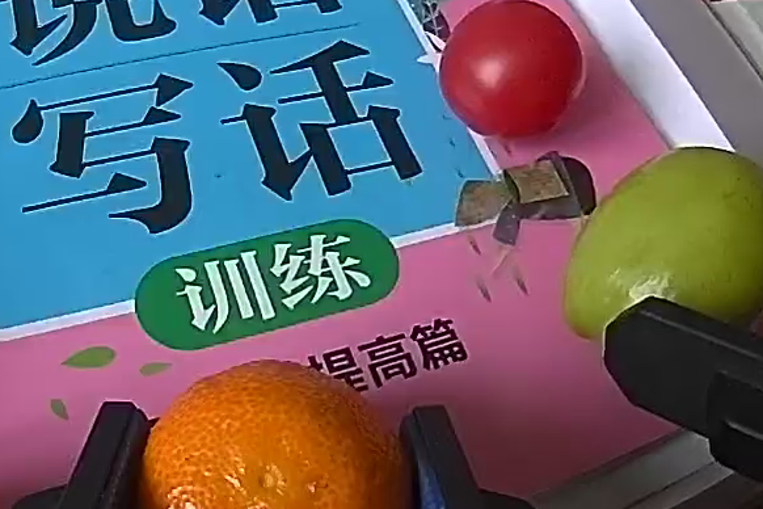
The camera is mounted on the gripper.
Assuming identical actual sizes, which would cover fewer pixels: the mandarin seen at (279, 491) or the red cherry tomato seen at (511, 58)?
The red cherry tomato
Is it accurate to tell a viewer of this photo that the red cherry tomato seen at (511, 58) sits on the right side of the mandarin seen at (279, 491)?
Yes
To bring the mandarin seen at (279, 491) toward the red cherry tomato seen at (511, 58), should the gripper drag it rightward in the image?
Yes
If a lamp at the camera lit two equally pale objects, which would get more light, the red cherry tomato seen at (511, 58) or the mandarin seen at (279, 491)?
The mandarin
